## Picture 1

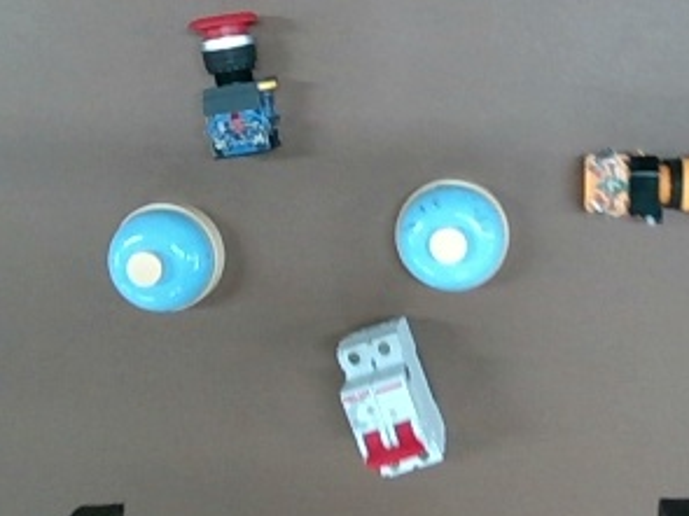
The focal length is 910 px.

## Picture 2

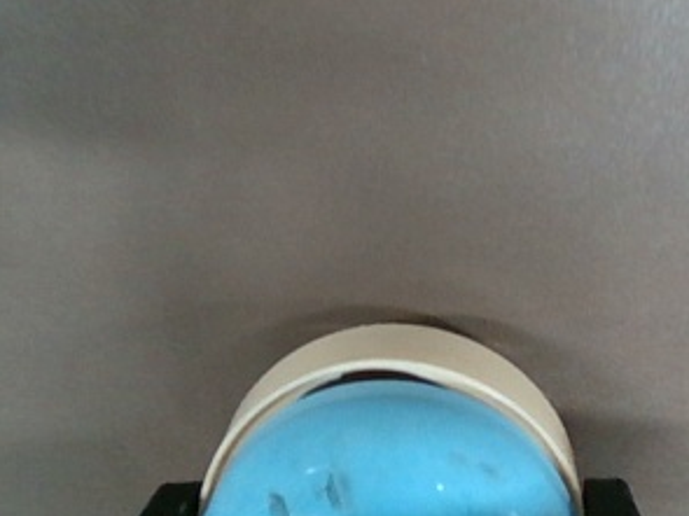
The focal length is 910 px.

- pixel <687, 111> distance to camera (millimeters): 143
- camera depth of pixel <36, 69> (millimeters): 156
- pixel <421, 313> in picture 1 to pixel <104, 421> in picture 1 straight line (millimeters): 209
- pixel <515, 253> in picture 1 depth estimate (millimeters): 517
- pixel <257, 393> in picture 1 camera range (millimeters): 563
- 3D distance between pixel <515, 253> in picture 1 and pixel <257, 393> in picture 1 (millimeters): 177
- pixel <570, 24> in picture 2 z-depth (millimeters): 142
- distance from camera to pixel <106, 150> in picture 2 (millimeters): 158
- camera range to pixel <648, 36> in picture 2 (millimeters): 140
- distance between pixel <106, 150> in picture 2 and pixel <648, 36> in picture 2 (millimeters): 93
